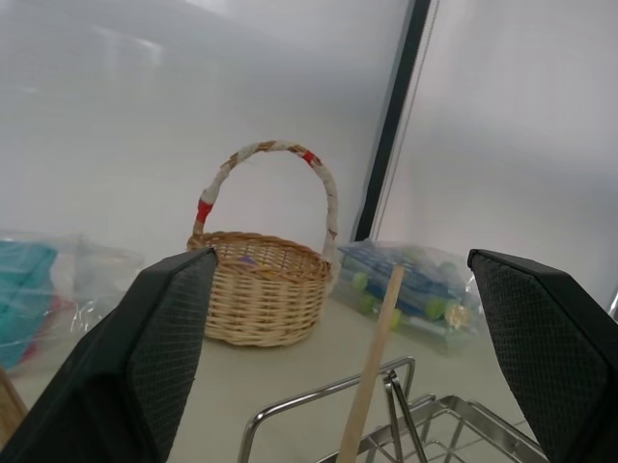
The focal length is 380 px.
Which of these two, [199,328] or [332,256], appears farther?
[332,256]

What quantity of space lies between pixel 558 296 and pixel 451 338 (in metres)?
0.546

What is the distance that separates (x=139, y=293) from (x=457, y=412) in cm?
22.9

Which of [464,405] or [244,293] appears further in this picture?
[244,293]

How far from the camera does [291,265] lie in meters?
0.603

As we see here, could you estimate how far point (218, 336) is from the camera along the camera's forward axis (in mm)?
458

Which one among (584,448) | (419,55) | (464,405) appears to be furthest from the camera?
(419,55)

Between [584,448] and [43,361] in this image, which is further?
[43,361]

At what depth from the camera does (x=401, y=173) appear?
1017 millimetres

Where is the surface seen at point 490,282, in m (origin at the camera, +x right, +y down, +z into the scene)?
(0.044, 0.012, 0.093)

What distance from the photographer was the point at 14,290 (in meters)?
0.366

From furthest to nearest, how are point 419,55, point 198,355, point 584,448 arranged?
1. point 419,55
2. point 198,355
3. point 584,448

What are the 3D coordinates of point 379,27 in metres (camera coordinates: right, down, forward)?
(0.160, -0.468, 0.869)

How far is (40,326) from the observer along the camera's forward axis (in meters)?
0.384

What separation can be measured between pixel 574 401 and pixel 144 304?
7.5 centimetres

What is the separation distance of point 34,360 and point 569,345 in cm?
46.1

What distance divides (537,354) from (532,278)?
15 mm

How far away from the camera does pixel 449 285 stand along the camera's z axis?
25.00 inches

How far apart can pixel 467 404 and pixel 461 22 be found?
0.930m

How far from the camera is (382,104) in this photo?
0.944m

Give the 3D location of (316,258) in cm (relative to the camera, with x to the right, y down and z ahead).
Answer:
(1.0, 3.9, 56.8)

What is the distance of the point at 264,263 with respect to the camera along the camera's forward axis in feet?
2.011

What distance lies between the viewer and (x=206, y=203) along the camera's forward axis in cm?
50.6
